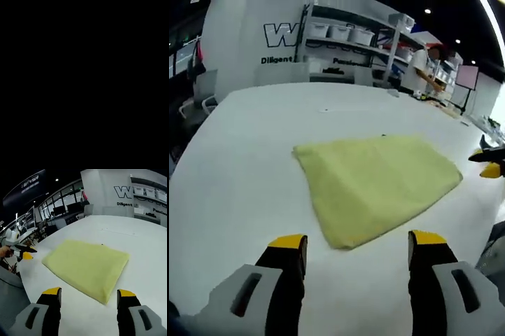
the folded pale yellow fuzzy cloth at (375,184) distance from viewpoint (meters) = 0.254
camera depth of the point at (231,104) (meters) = 0.518
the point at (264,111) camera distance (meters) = 0.453
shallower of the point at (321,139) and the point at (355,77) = point at (321,139)
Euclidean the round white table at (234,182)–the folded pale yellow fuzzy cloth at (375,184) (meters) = 0.252
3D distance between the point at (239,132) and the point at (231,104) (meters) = 0.357
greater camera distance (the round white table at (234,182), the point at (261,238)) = round white table at (234,182)
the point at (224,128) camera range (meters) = 0.347
